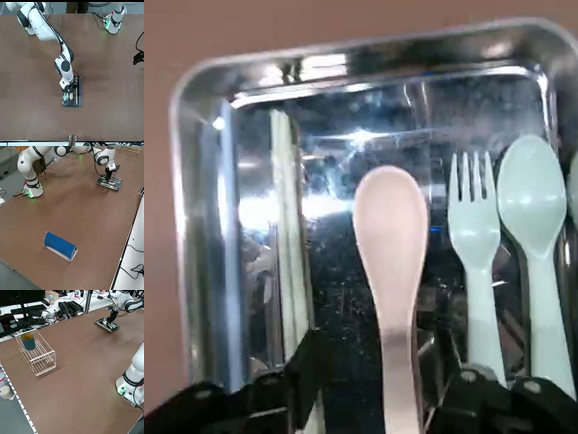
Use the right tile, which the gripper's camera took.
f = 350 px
Along the tool's pointing axis, how far past the tip is the tray at x=380, y=40? Give it in meters.
0.026

Please report the left/right offset of the pink spoon at x=391, y=235 from the gripper. Give it in meters. Positive means right.
+0.004

For the fingers to point straight at the tray at x=380, y=40, how much horizontal and vertical travel is needed? Give it in meters. Count right and down as positive.
-0.001, -0.137

Up-down offset from the TCP line to the pink spoon at x=391, y=235, per the wrist camera? Give it in meters. Count down as positive.
-0.044

